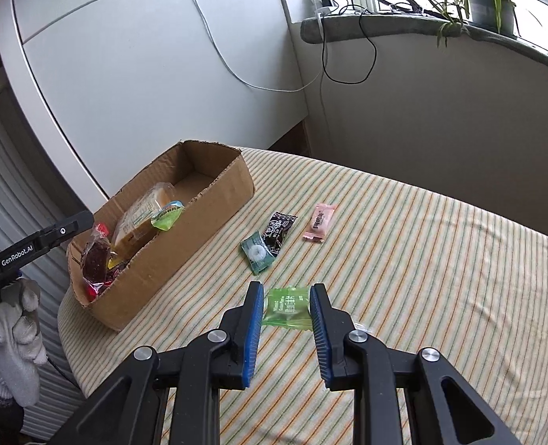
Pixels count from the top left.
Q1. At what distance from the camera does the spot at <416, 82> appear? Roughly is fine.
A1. ~17 inches.

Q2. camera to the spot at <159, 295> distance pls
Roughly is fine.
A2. ~10 inches.

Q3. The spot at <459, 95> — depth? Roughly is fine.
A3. ~15 inches.

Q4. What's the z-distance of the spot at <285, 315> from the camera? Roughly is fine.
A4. ~5 inches.

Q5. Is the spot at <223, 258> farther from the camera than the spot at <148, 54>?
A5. No.

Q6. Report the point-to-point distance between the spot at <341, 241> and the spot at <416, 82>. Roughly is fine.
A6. ~19 inches.

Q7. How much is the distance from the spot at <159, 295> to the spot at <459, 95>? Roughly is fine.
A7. ~27 inches.

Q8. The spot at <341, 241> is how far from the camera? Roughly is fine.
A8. ~9 inches.

